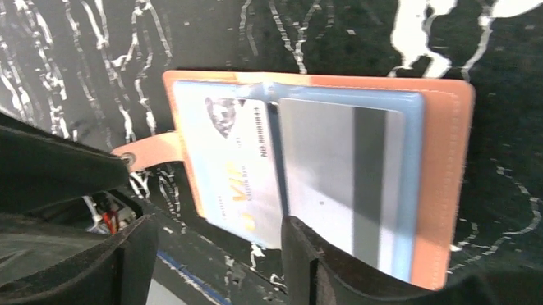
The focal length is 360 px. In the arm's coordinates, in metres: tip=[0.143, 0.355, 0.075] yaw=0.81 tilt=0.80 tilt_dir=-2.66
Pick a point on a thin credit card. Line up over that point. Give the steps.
Thin credit card: at (223, 120)
Going straight down, the gripper lands at: (284, 175)
Offset right in the picture ≈ -0.038 m
Offset up in the picture ≈ 0.019 m
Picture right, in the arm's axes = (cos(yaw), sin(yaw)) = (cos(0.81), sin(0.81)) = (0.689, 0.724)
Picture up, in the arm's axes = (-sin(yaw), cos(yaw)) = (-0.724, 0.689)
Move = offset right * picture right + offset up * picture up = -0.038 * (0.689, 0.724) + 0.019 * (-0.724, 0.689) = (-0.040, -0.014) m
Target = tip + move = (0.143, 0.355) + (-0.040, -0.014) = (0.103, 0.341) m
Distance to move = sqrt((-0.040)^2 + (-0.014)^2) = 0.042 m
Already lined up (within 0.02 m)? 0.042 >= 0.02, so no
